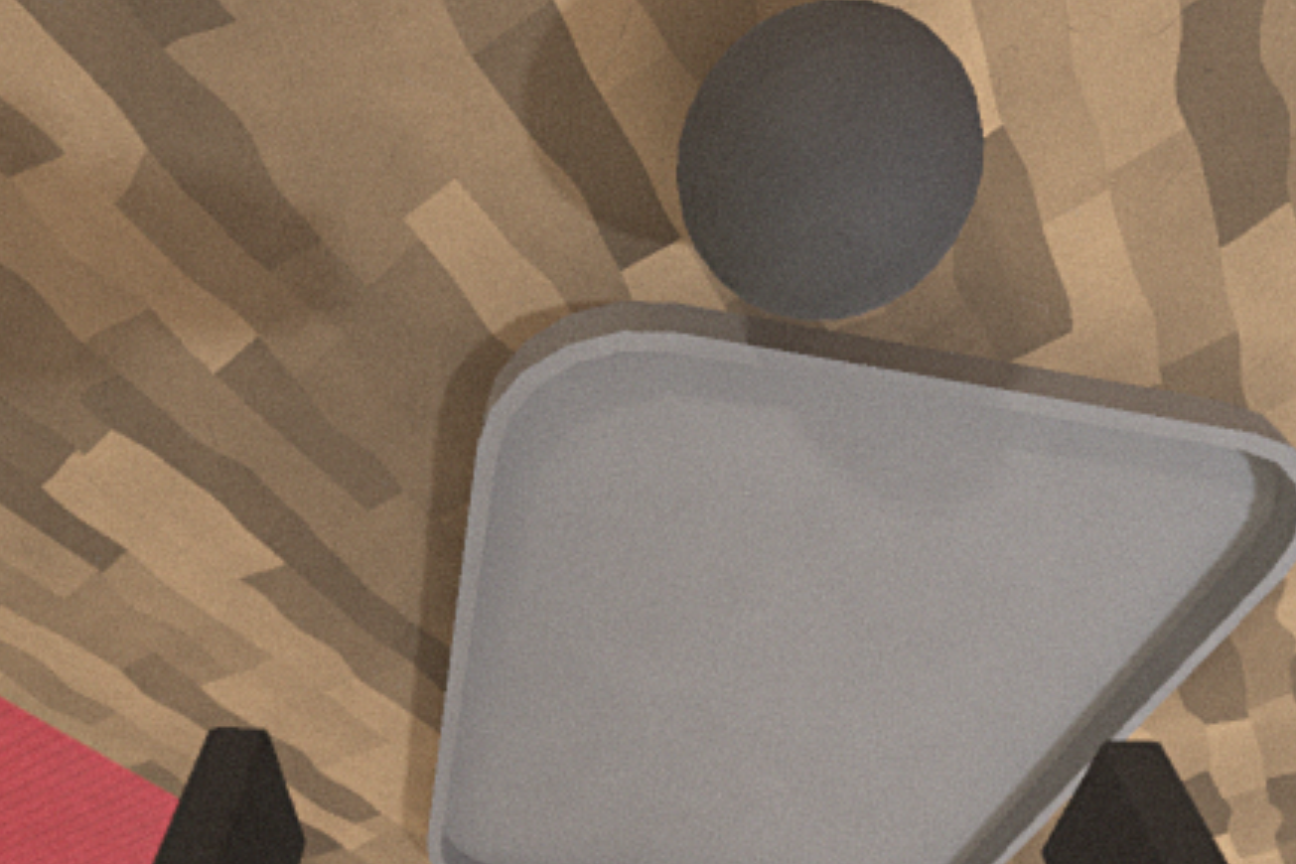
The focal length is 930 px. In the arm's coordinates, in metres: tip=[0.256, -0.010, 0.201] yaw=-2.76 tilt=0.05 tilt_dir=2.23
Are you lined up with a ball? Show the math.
Ball: pixel (829, 159)
Spot straight below the gripper: (640, 256)
Error right in the picture ≈ 0.028 m
Error up in the picture ≈ 0.043 m
Picture right, in the arm's axes = (cos(yaw), sin(yaw)) = (cos(-2.76), sin(-2.76)) = (-0.928, -0.372)
Picture up, in the arm's axes = (-sin(yaw), cos(yaw)) = (0.372, -0.928)
Move = error right × picture right + error up × picture up = 0.028 × (-0.928, -0.372) + 0.043 × (0.372, -0.928) = (-0.010, -0.050) m
Goal = tip + move = (0.256, -0.010) + (-0.010, -0.050) = (0.246, -0.060) m
Distance to move = √((-0.010)² + (-0.050)²) = 0.051 m
Lined up (within 0.02 m)? 0.051 ≥ 0.02, so no
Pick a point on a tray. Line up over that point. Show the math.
Tray: pixel (820, 612)
Spot straight below the gripper: (640, 256)
Error right in the picture ≈ 0.063 m
Error up in the picture ≈ -0.119 m
Picture right, in the arm's axes = (cos(yaw), sin(yaw)) = (cos(-2.76), sin(-2.76)) = (-0.928, -0.372)
Picture up, in the arm's axes = (-sin(yaw), cos(yaw)) = (0.372, -0.928)
Move = error right × picture right + error up × picture up = 0.063 × (-0.928, -0.372) + (-0.119) × (0.372, -0.928) = (-0.103, 0.087) m
Goal = tip + move = (0.256, -0.010) + (-0.103, 0.087) = (0.153, 0.077) m
Distance to move = √((-0.103)² + 0.087²) = 0.135 m
Lined up to begin with (within 0.02 m)? 0.135 ≥ 0.02, so no
